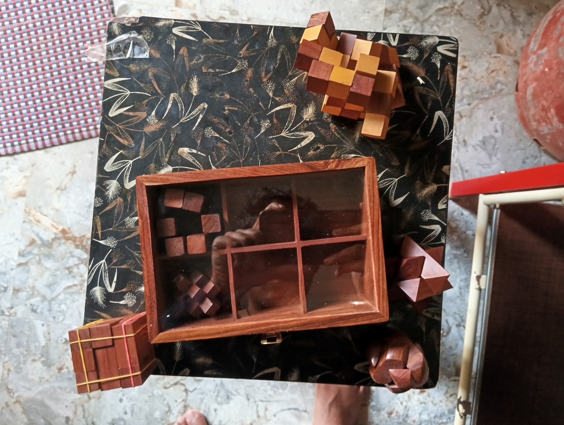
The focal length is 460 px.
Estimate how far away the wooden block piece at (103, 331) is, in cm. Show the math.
Edge pixels: (122, 317), (92, 347)
Actual span ≈ 4.1 cm
Apparent span = √((122 − 92)² + (347 − 317)²) = 42 px
Distance = focal length × actual span / apparent span = 460 × 4.1 / 42 = 44.9 cm
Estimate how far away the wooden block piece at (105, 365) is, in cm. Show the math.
Edge pixels: (103, 347), (110, 389)
Actual span ≈ 4.2 cm
Apparent span = √((110 − 103)² + (389 − 347)²) = 43 px
Distance = focal length × actual span / apparent span = 460 × 4.2 / 43 = 44.9 cm
